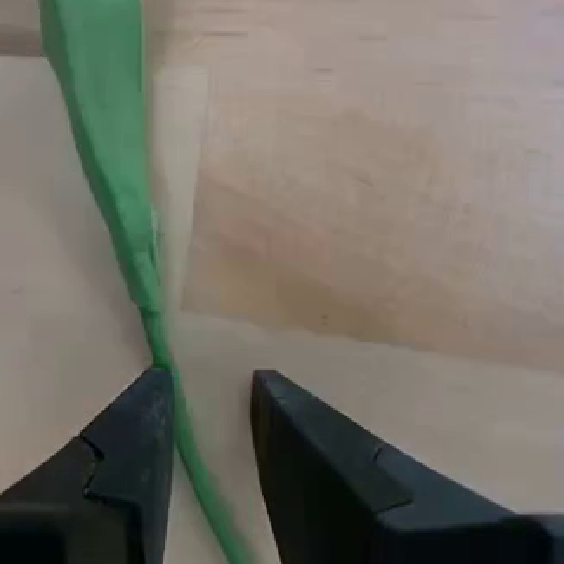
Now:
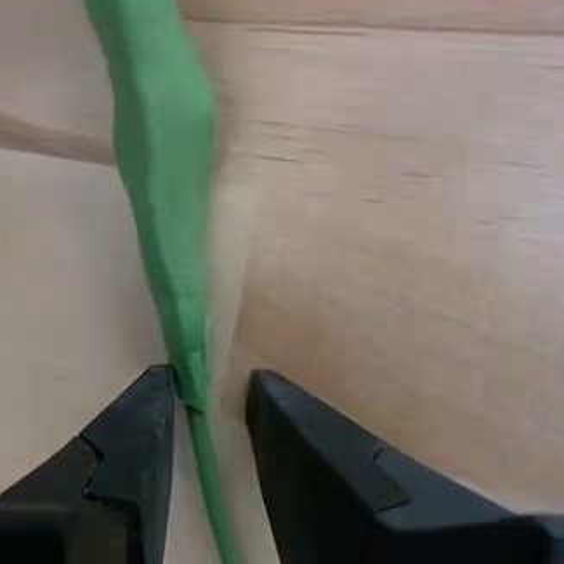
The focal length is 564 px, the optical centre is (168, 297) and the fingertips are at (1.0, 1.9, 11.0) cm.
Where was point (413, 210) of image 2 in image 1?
[373, 77]
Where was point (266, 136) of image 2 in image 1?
[208, 9]
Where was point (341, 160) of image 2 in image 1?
[292, 30]
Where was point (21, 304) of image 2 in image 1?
out of view
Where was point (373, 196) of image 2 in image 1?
[330, 66]
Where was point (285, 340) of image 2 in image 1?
[244, 226]
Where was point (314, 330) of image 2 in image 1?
[276, 214]
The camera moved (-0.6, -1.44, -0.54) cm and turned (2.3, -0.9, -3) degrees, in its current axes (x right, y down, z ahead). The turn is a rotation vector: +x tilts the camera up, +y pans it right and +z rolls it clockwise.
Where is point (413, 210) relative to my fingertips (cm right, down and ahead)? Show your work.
Same point in image 1: (373, 77)
Lens distortion: small
With the camera's turn undone = (373, 77) rotated by (-2.3, 0.9, 3) degrees = (391, 113)
Parallax in y = 113 - 210 = -97 px
Pixels from centre = 113 - 297 = -184 px
Depth = (focal length · move down - pixels from centre · move ahead) / parallax = (564 · (-1.44) - (-184) · (-0.54)) / (-97) = (-812.16 - 99.36) / (-97) = -911.52 / (-97) = 9.4 cm
Right of the camera = (x - centre x) · depth / focal length = (413 - 168) · 9.4 / 564 = 4.1 cm
Down from the camera = (y - centre y) · depth / focal length = (210 - 297) · 9.4 / 564 = -1.5 cm
Offset = (right, down, depth) - fingertips = (4.1, -1.5, 9.4) - (1.0, 1.9, 11.0) = (3.1, -3.4, -1.6) cm
Between the fingers? no
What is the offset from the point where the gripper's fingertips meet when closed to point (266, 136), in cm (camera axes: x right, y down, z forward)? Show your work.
Same point in image 1: (208, 9)
Lens distortion: small
With the camera's turn undone = (208, 9) rotated by (-2.3, 0.9, 3) degrees = (230, 39)
Parallax in y = 39 - 136 = -97 px
Pixels from centre = 39 - 297 = -258 px
Depth = (focal length · move down - pixels from centre · move ahead) / parallax = (564 · (-1.44) - (-258) · (-0.54)) / (-97) = (-812.16 - 139.32) / (-97) = -951.48 / (-97) = 9.8 cm
Right of the camera = (x - centre x) · depth / focal length = (266 - 168) · 9.8 / 564 = 1.7 cm
Down from the camera = (y - centre y) · depth / focal length = (136 - 297) · 9.8 / 564 = -2.8 cm
Offset = (right, down, depth) - fingertips = (1.7, -2.8, 9.8) - (1.0, 1.9, 11.0) = (0.7, -4.7, -1.2) cm
Between the fingers? no
